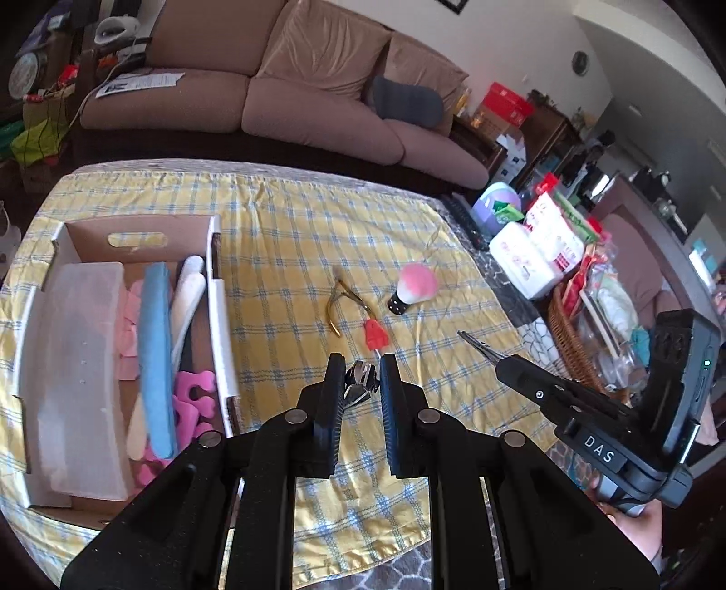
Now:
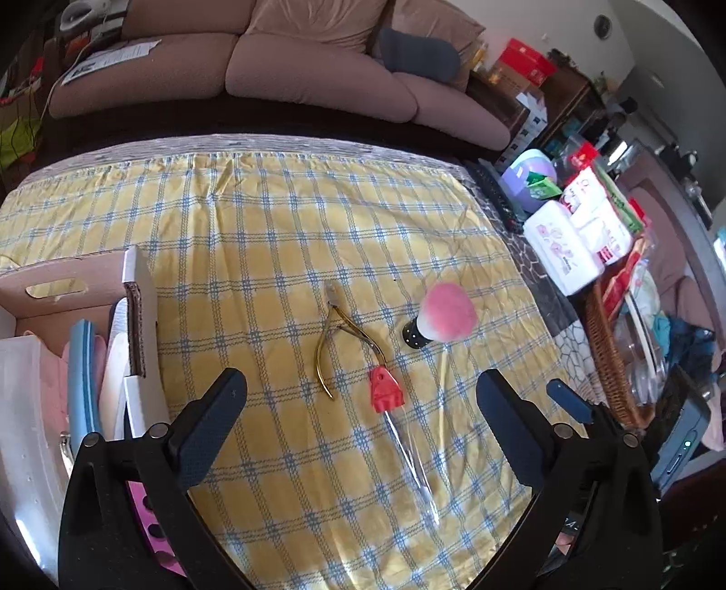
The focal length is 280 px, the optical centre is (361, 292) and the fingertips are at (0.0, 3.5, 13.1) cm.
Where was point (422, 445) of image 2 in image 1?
[405, 378]
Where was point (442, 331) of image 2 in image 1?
[414, 290]
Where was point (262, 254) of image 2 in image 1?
[289, 244]
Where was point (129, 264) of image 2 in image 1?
[215, 224]
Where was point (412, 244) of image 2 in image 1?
[394, 249]
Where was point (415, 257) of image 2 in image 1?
[397, 257]
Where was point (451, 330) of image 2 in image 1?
[420, 289]
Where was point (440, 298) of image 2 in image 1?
[412, 269]
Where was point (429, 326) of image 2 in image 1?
[405, 287]
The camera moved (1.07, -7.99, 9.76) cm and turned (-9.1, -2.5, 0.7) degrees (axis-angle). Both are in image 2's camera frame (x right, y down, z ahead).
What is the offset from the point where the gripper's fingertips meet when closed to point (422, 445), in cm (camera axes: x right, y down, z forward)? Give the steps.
In image 1: (405, 378)
Lens distortion: too large to triangulate
Depth by eye ≈ 20.1 cm
Right of the camera ≈ 5.0 cm
Down from the camera ≈ 12.5 cm
From the fingertips = (right, down, depth) - fingertips = (5.0, 12.5, 20.1) - (0.0, 3.5, 13.1) = (5.0, 9.0, 7.0) cm
Is that point where the fingertips would close? no
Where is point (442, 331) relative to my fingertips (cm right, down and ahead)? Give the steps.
In image 1: (414, 290)
Lens distortion: small
Without the rotation = (414, 290) rotated by (9.1, 2.5, -0.7) degrees = (427, 244)
Shift in y = 244 - 331 = -87 px
Pixels from centre = 244 - 292 = -48 px
Depth = (focal length · move down - pixels from centre · move ahead) / shift = (280 · (-7.99) - (-48) · 9.76) / (-87) = (-2237.2 - (-468.48)) / (-87) = -1768.72 / (-87) = 20.3 cm
Right of the camera ≈ 6.1 cm
Down from the camera ≈ 3.0 cm
From the fingertips = (right, down, depth) - fingertips = (6.1, 3.0, 20.3) - (0.0, 3.5, 13.1) = (6.1, -0.5, 7.2) cm
Is that point where the fingertips would close? no
